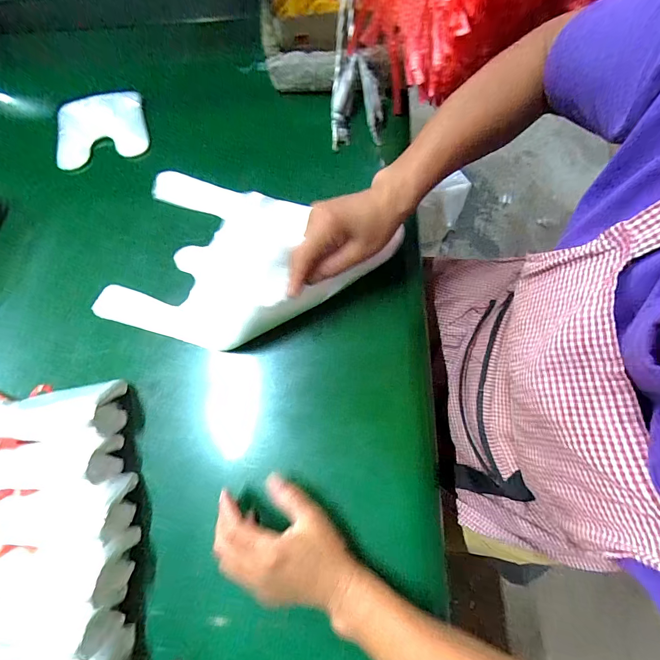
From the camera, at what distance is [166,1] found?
511 mm

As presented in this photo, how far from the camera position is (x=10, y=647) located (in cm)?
29.2

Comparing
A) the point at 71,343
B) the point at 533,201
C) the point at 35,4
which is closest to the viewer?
the point at 71,343

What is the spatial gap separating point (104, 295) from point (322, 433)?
0.301 m

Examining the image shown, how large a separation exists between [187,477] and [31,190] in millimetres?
443

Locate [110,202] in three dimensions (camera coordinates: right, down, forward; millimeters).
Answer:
(-290, -169, 465)

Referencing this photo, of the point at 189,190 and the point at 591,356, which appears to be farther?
the point at 189,190

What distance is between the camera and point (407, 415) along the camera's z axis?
1.330ft

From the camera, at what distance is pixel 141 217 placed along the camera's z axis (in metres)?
0.457

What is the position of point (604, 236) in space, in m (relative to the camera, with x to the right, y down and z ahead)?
(0.180, -0.062, 0.231)

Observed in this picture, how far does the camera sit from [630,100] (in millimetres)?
225

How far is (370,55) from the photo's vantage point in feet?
1.435

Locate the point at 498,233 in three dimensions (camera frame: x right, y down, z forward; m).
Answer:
(0.545, -0.312, 1.134)

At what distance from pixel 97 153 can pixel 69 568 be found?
1.624ft

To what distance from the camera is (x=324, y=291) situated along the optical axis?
359mm

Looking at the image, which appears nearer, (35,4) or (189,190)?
(189,190)

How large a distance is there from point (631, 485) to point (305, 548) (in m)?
0.237

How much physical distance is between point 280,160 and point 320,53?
21.8cm

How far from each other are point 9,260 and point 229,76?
1.349 ft

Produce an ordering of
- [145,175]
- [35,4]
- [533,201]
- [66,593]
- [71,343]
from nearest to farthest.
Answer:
[66,593], [71,343], [145,175], [35,4], [533,201]

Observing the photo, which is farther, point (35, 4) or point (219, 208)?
point (35, 4)

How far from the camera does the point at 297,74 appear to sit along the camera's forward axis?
462 mm

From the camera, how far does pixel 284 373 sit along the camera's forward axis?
39.3 cm
